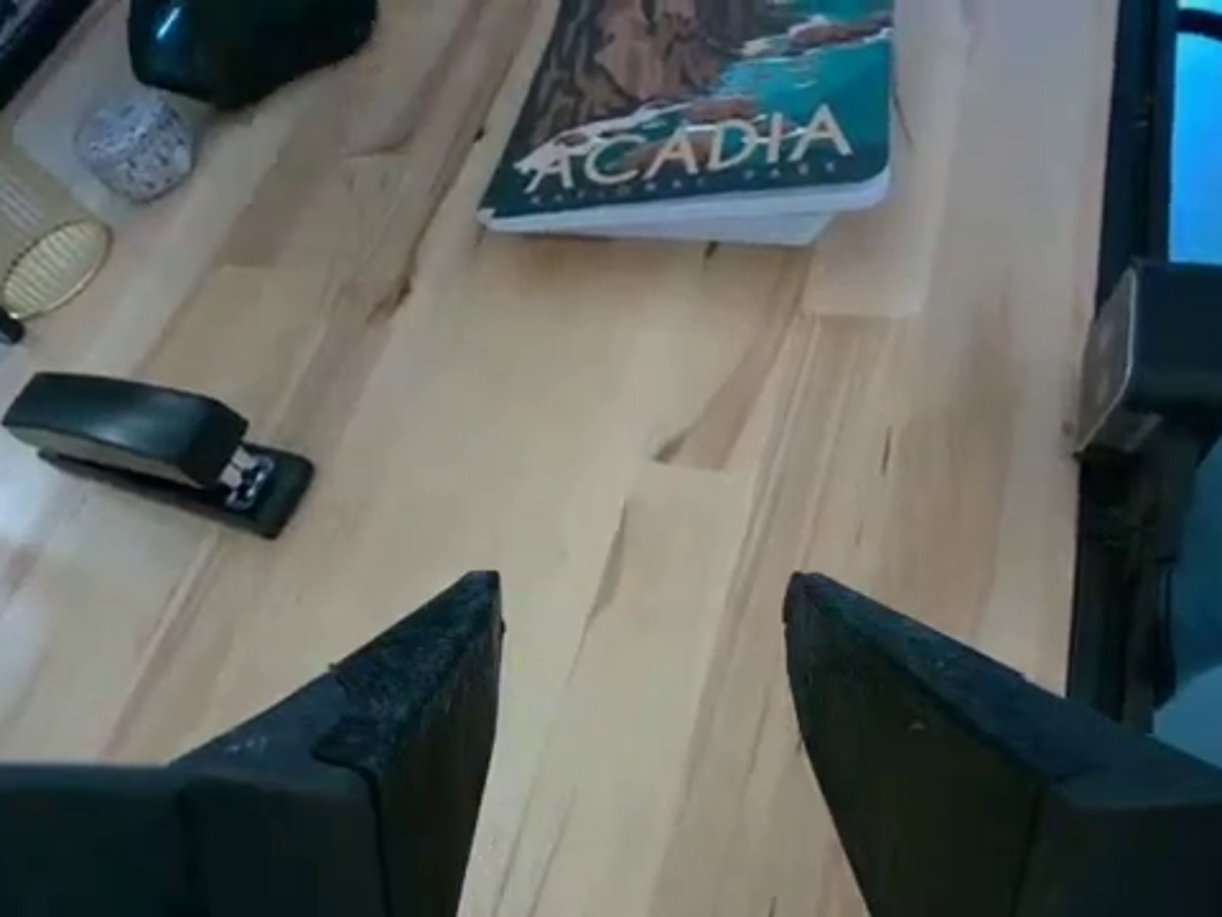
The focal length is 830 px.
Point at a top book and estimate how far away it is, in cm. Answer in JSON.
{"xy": [703, 113], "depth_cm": 33.0}
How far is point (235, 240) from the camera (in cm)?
45.1
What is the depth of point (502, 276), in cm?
37.6
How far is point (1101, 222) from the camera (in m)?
0.295
